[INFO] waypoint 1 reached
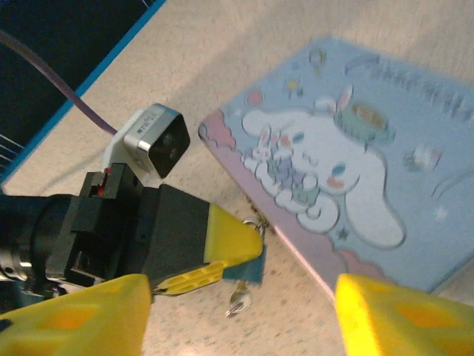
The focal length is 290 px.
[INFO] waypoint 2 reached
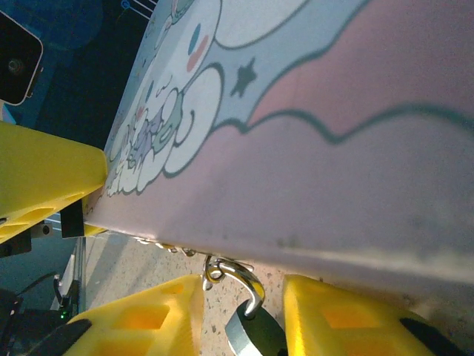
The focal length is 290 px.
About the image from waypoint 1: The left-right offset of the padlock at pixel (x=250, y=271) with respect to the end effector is 6 millimetres right.
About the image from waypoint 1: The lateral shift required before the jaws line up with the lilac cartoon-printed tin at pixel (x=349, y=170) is 60 millimetres right.
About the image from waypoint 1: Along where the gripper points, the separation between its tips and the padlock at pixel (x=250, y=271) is 63 millimetres.
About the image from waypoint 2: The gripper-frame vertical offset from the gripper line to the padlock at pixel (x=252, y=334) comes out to 14 millimetres down.
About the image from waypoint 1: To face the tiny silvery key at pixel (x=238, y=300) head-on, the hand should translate 1 millimetre left and 116 millimetres down.
